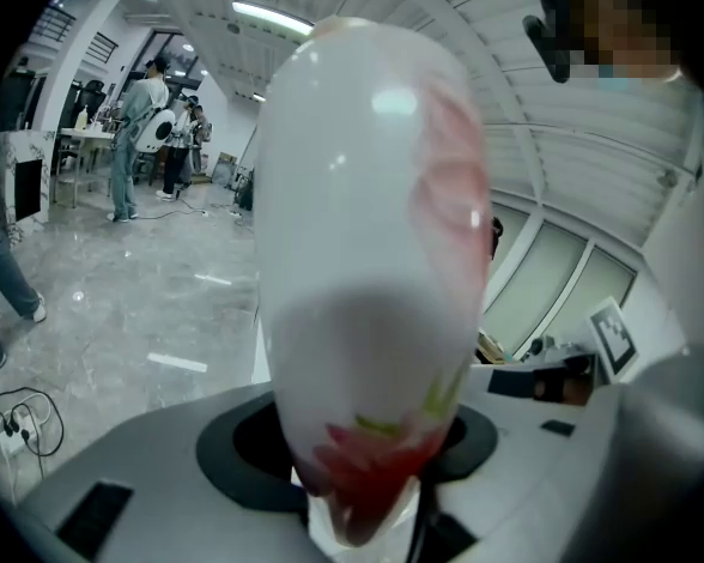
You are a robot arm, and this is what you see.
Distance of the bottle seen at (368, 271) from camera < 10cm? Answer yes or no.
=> Yes.
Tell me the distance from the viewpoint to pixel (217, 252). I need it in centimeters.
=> 161.7cm.
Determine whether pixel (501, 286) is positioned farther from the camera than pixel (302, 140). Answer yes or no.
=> Yes.
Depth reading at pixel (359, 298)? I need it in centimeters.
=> 5.5cm.
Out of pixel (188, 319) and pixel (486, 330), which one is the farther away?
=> Pixel (486, 330).
